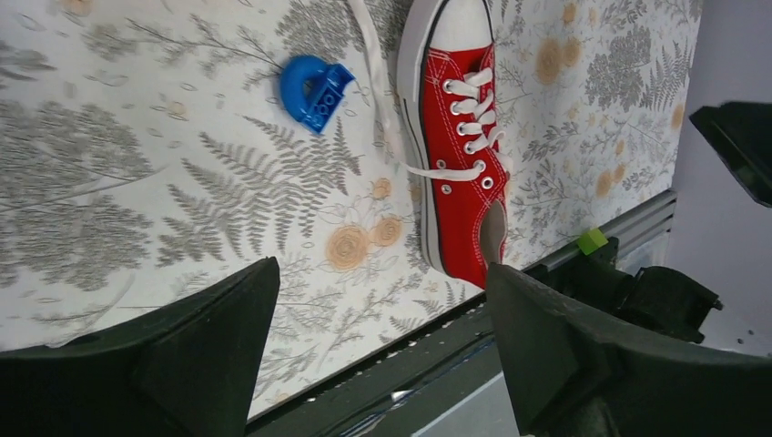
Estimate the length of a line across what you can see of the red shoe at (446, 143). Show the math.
Physical size ≈ 6.5 cm
Opposite edges: (415, 148), (499, 137)
Size in pixels = √((499 - 415)² + (148 - 137)²) = 85 px
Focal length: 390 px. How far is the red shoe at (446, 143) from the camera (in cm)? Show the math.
Depth = focal length × physical size / size in pixels = 390 × 6.5 / 85 = 29.8 cm
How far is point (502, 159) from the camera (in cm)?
31.3
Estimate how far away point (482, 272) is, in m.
0.339
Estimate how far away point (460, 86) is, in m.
0.285
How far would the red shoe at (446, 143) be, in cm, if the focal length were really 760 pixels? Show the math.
Depth = focal length × physical size / size in pixels = 760 × 6.5 / 85 = 58.1 cm
